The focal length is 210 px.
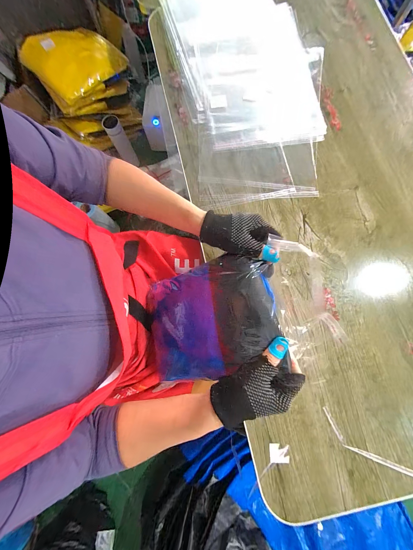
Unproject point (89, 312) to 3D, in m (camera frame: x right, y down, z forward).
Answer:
(-0.132, 0.043, 0.242)

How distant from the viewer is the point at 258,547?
64.2cm

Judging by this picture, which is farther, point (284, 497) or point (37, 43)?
point (37, 43)

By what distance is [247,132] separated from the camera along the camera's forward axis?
0.49 meters

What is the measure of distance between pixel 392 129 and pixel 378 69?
0.19 metres

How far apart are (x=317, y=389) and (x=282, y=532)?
0.68 metres

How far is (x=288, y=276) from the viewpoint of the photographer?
43.1 centimetres

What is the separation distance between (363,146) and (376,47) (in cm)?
32.4

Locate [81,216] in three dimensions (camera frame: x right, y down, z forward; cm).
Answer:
(-13.8, -6.5, 23.6)

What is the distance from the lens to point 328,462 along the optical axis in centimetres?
37.0

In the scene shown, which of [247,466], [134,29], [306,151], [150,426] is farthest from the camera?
[134,29]

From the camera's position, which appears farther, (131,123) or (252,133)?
(131,123)

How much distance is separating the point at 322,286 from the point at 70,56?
3.340 feet

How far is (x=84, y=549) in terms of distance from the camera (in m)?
0.61

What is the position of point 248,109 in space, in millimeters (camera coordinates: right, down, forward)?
(99, -394, 507)

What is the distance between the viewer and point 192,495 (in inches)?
25.36

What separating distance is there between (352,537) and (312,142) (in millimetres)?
1135

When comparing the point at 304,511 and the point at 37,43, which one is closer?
the point at 304,511

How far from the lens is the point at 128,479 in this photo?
763 mm

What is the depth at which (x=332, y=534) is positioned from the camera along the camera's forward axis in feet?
2.18

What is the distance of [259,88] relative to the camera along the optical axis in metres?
0.51

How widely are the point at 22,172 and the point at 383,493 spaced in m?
0.67

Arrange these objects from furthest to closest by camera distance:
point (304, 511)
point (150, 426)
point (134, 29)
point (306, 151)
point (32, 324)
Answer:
point (134, 29) → point (306, 151) → point (304, 511) → point (150, 426) → point (32, 324)
